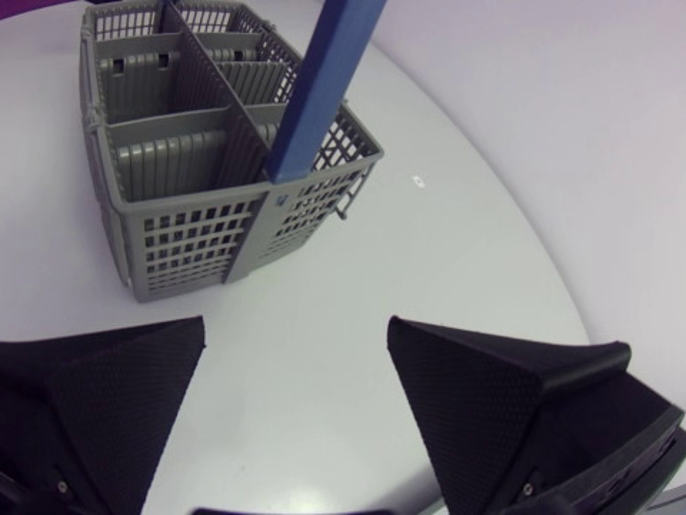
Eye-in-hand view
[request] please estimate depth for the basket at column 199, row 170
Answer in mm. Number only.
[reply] 174
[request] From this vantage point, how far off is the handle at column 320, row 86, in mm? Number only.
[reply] 101
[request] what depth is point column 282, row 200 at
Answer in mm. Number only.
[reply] 153
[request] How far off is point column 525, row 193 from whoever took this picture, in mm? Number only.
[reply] 563
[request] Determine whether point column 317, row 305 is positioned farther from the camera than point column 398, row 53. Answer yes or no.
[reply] no
